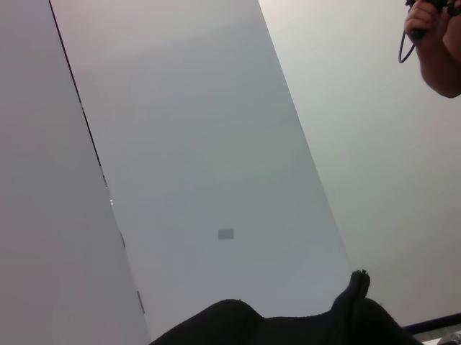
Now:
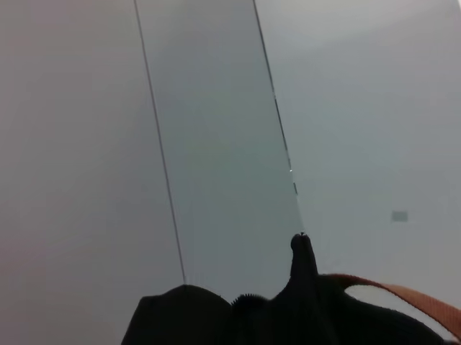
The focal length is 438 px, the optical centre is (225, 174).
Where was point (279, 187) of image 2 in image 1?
[95, 216]
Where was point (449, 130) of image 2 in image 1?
[264, 143]
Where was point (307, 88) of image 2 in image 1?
[118, 102]
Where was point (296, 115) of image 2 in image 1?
[109, 132]
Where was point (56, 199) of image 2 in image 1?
out of view
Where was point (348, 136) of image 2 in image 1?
[168, 153]
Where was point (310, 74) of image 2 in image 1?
[120, 87]
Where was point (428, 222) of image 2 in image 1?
[253, 236]
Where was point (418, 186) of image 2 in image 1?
[241, 201]
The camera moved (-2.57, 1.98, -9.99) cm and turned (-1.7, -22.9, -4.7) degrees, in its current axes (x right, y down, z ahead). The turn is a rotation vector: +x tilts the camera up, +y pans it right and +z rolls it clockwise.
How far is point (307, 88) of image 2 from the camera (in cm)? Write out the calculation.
In image 1: (118, 102)
Lens distortion: small
With the camera's turn undone = (118, 102) rotated by (1.7, 22.9, 4.7) degrees = (302, 88)
Parallax in x = 302 - 307 = -5 px, too small to triangulate
Depth by eye ~ 102.1 cm
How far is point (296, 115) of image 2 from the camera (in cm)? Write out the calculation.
In image 1: (109, 132)
Lens distortion: small
With the camera's turn undone = (109, 132) rotated by (1.7, 22.9, 4.7) degrees = (291, 118)
Parallax in x = 291 - 296 = -5 px, too small to triangulate
Depth by eye ~ 102.9 cm
